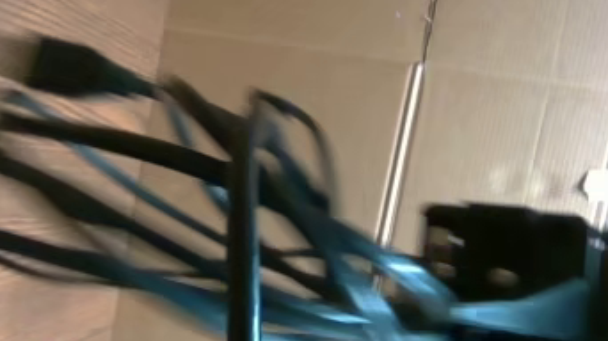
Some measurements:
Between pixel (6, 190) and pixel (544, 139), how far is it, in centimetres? 76.6 cm
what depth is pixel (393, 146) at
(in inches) 37.4 in
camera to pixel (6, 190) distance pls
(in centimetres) 66.0 cm
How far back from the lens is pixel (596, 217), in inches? 35.4 in
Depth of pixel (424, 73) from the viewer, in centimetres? 94.9 cm
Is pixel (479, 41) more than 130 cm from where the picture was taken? no
